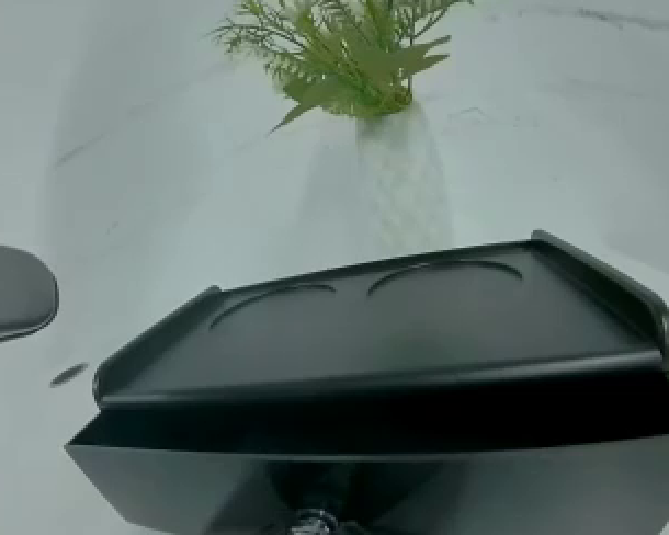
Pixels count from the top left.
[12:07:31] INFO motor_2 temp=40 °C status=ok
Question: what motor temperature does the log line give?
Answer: 40 °C

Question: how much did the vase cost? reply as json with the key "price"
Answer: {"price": "can't tell from the photo"}

Question: Which of the point at (461, 376) and the black flat-topped plastic box located at (389, 323) is the camera farther from? Answer in a sentence.
Answer: I'd go with the black flat-topped plastic box located at (389, 323).

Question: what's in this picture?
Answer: a black object with a flat top and raised sides in front of a pale vase of green leaves, on a white marbled surface, with part of a dark rounded thing at the left edge.

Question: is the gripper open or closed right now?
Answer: can't tell from this view

